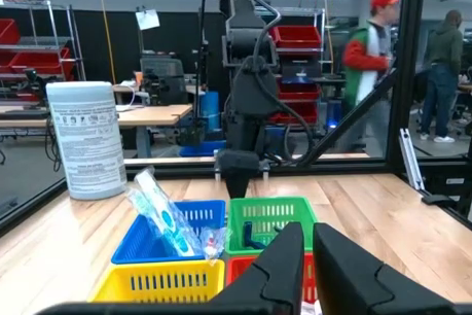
1. Centring the blue bin at pixel 142,249 horizontally in the frame: does it need to travel right or left?
right
2. Judging by the image, which way, down or up, should the blue bin at pixel 142,249 go to reach the white container at pixel 82,102?
up
3. Look at the white container at pixel 82,102. Is the blue bin at pixel 142,249 closer to the camera than that, or farther?
closer
